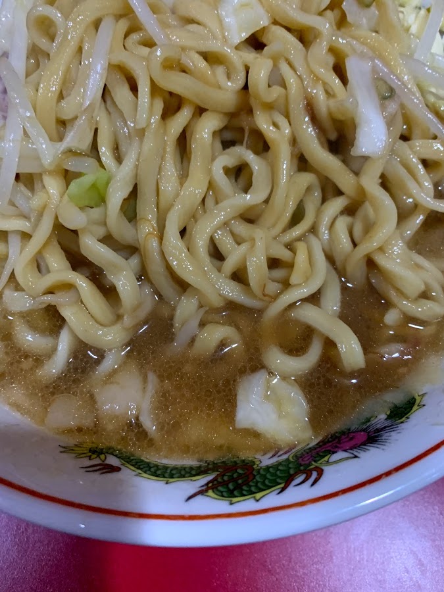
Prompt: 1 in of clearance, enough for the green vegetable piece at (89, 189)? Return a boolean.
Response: True

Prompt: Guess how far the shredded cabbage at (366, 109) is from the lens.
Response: 8.2 in.

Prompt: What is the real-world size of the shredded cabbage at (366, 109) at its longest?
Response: 1.3 in.

